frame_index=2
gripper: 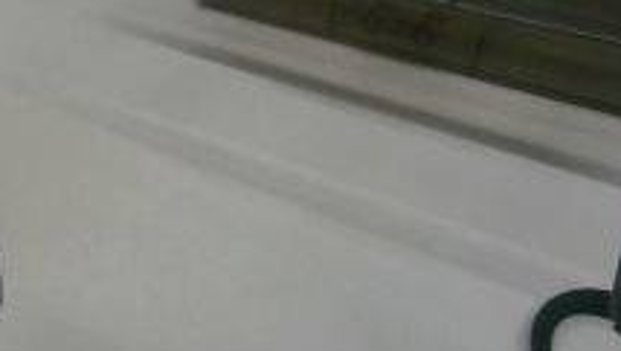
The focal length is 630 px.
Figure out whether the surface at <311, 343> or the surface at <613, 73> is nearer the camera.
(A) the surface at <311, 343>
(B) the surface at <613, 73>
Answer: A
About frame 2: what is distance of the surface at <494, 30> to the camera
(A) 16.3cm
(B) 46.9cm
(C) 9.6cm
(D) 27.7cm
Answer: D
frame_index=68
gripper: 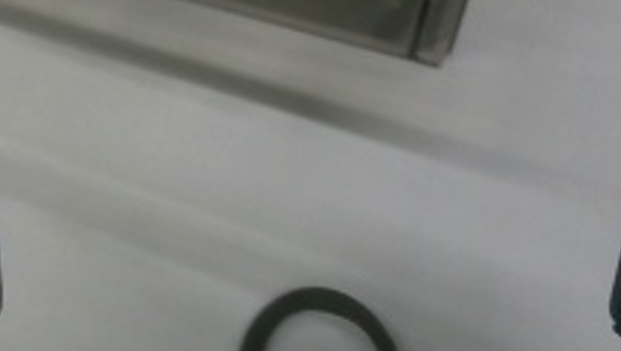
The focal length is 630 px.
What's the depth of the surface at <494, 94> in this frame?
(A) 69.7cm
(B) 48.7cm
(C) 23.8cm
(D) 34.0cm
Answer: C
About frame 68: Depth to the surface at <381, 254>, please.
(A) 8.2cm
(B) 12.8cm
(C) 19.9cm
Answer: C
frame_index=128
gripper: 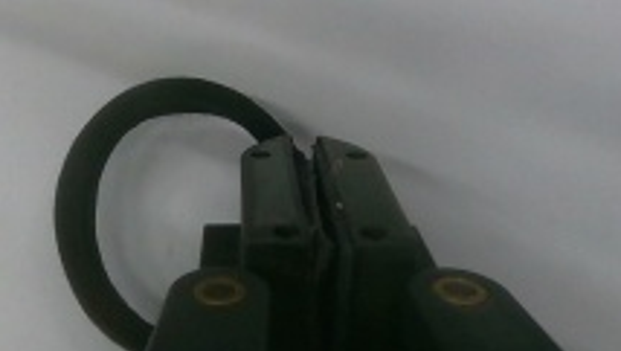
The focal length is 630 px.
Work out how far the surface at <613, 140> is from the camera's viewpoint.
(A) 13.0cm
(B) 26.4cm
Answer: A
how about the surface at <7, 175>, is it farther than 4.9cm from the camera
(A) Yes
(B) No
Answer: A
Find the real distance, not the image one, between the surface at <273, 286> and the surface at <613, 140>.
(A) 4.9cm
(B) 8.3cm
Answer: B
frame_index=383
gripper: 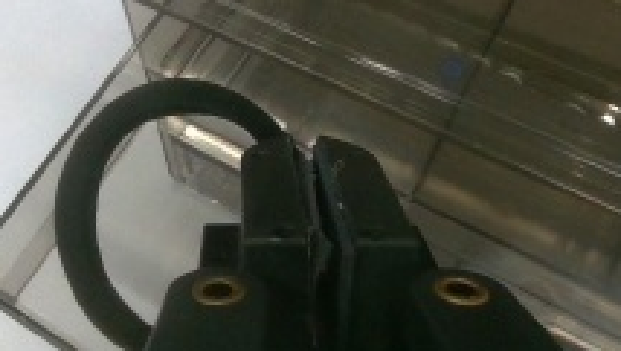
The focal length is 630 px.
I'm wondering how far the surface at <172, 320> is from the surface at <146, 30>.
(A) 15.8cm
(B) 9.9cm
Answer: B
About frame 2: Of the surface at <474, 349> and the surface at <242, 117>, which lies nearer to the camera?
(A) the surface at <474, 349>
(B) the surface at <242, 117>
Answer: A
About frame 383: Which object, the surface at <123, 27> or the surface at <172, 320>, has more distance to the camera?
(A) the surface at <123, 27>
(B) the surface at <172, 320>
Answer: A
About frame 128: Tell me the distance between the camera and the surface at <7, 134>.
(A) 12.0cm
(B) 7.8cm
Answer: A
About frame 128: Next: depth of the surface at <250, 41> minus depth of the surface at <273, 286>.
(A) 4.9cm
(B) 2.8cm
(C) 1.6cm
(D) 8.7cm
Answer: A
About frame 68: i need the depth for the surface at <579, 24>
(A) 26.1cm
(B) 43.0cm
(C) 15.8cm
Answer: A
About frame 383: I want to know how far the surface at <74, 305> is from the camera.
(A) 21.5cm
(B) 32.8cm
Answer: A
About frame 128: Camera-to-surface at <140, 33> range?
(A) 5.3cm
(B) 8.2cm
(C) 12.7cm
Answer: C
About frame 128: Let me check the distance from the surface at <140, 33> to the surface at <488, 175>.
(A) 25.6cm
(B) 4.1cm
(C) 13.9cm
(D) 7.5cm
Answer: D
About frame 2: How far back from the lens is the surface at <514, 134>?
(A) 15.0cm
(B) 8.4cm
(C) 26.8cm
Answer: C
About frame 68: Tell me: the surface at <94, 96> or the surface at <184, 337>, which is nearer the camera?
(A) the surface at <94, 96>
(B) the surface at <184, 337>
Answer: B
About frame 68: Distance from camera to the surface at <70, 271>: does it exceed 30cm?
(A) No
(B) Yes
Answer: A
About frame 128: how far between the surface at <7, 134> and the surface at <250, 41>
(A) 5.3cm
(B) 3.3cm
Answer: A
